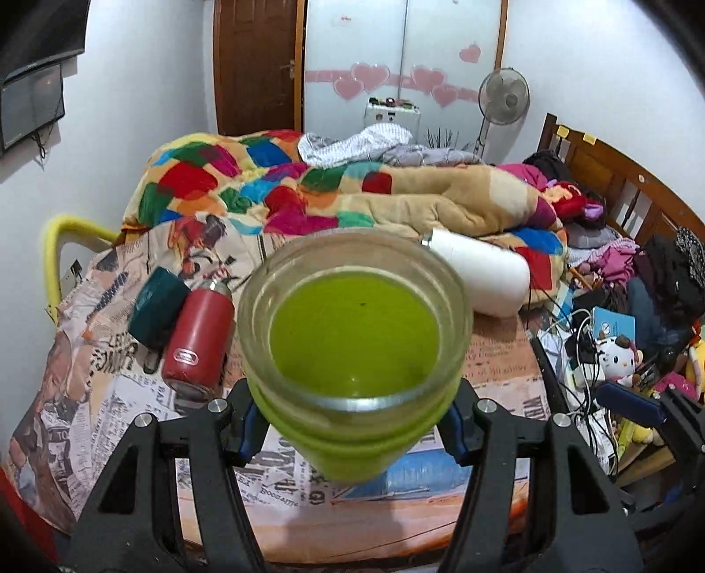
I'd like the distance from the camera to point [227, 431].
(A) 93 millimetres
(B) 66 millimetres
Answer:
B
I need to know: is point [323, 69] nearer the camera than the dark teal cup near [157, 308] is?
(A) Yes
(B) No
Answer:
B
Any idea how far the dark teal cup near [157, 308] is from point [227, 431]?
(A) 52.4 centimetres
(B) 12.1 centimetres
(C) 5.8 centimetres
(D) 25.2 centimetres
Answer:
D
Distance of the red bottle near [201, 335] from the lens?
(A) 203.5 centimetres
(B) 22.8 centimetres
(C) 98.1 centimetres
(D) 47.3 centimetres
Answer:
B
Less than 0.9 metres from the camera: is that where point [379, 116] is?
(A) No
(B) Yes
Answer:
A
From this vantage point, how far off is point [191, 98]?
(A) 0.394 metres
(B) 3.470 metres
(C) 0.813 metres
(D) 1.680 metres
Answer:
D
